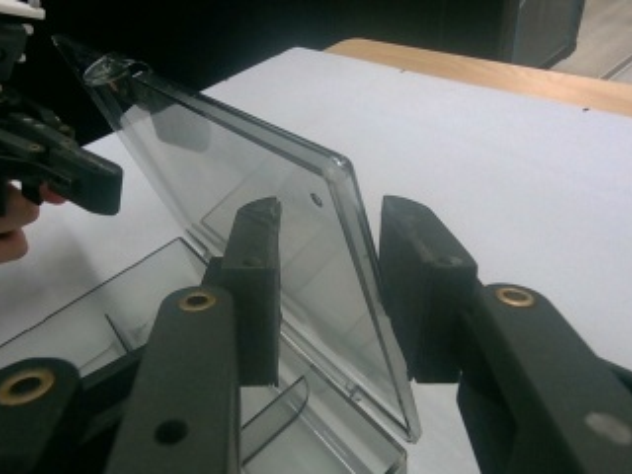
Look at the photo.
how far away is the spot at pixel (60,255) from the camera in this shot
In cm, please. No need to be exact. Roughly 34 centimeters.
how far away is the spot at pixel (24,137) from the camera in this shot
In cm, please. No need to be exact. Roughly 23 centimeters.
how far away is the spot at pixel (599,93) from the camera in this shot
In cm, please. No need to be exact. Roughly 42 centimeters.
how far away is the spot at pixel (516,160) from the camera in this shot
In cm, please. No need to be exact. Roughly 34 centimeters.
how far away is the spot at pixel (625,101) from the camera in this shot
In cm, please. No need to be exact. Roughly 41 centimeters.
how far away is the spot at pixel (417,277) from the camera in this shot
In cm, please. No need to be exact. Roughly 8 centimeters.
